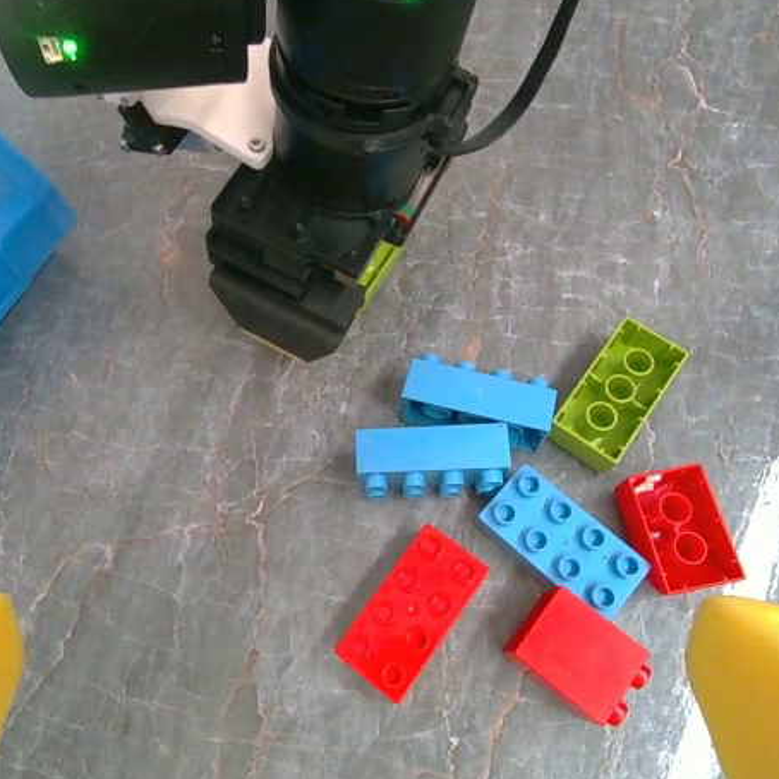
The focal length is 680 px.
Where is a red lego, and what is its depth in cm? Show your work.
Position in the image: (392, 640)
Edges: (365, 677), (458, 545)
Span in the image = sqrt((458 - 365)**2 + (677 - 545)**2) = 161 px
Real span ~ 6.3 cm
Depth = focal length * real span / span in the image = 680 * 6.3 / 161 = 26.6 cm
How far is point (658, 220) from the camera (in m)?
0.349
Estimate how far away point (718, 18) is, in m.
0.400
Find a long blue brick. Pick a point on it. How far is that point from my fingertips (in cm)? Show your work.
Where the fingertips would meet: pixel (351, 625), depth ~ 9.4 cm
Long blue brick: pixel (441, 395), depth ~ 28.8 cm
Forward = object depth - fingertip depth = 28.8 - 9.4 = 19.4 cm
Right of the fingertips ~ 4.1 cm
Down from the fingertips ~ -2.6 cm
Distance = sqrt(forward**2 + right**2 + down**2) = sqrt(19.4**2 + 4.1**2 + (-2.6)**2) = 20.0 cm
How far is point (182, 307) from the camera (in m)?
0.351
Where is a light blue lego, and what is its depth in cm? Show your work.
Position in the image: (532, 519)
Edges: (500, 492), (629, 597)
Span in the image = sqrt((629 - 500)**2 + (597 - 492)**2) = 166 px
Real span ~ 6.3 cm
Depth = focal length * real span / span in the image = 680 * 6.3 / 166 = 25.8 cm
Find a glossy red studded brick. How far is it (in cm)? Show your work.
Position in the image: (582, 656)
Edges: (556, 691), (611, 621)
Span in the image = sqrt((611 - 556)**2 + (691 - 621)**2) = 89 px
Real span ~ 3.3 cm
Depth = focal length * real span / span in the image = 680 * 3.3 / 89 = 25.2 cm
